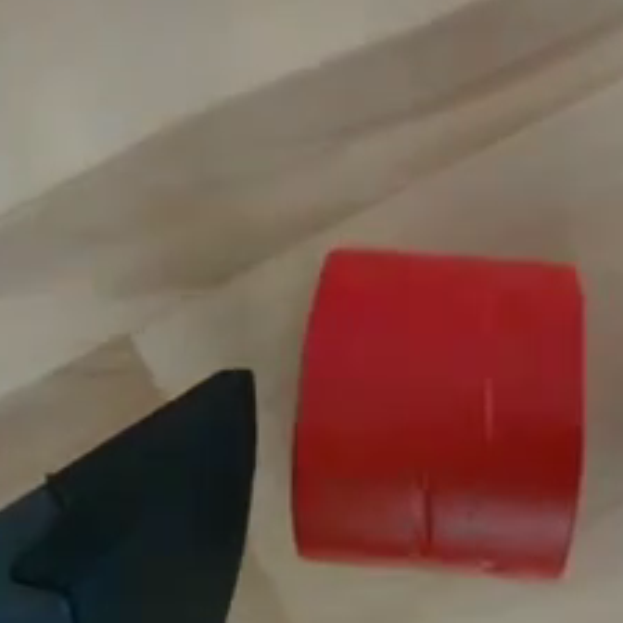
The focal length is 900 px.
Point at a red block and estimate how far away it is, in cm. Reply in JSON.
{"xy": [443, 410], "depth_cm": 9.7}
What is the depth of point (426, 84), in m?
0.110
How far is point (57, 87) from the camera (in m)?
0.113
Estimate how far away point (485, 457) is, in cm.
9.6
